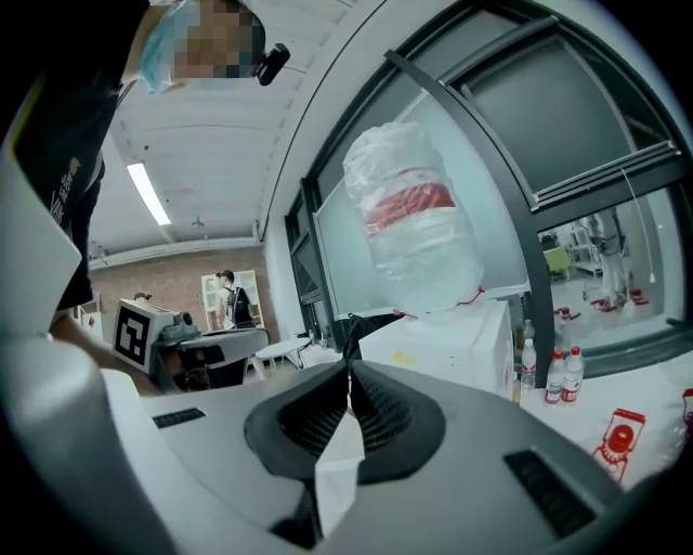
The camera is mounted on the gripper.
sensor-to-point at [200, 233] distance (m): 2.75
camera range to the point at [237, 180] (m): 2.06
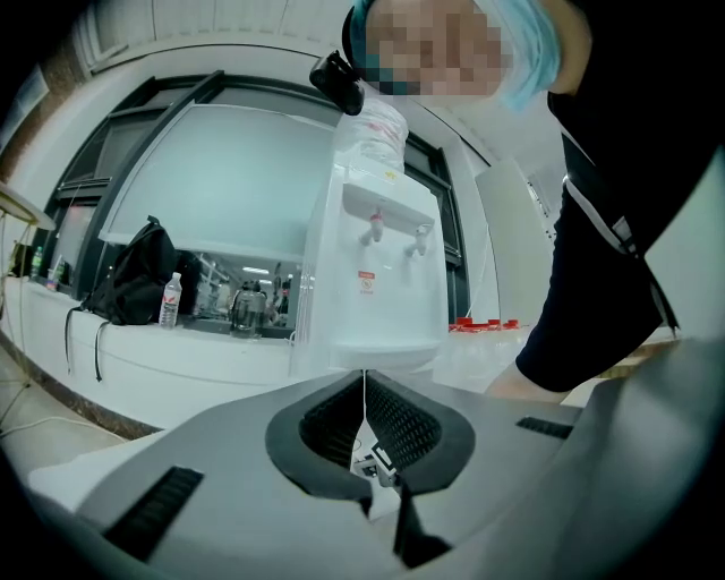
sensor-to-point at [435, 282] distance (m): 0.37
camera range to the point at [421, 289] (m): 0.36
